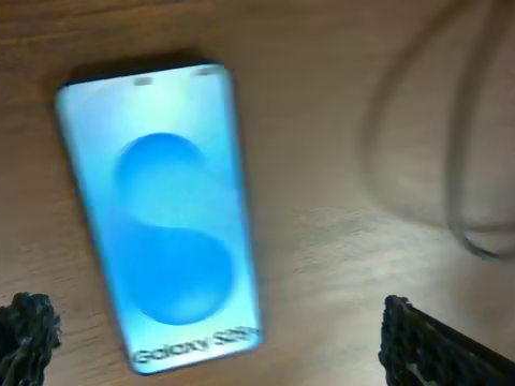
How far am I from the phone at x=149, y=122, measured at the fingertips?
Measured from the fingertips, the phone at x=149, y=122 is 0.095m away.

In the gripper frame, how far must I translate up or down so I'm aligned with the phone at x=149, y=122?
The gripper's vertical error to the phone at x=149, y=122, expressed in its own frame, is 0.032m up.

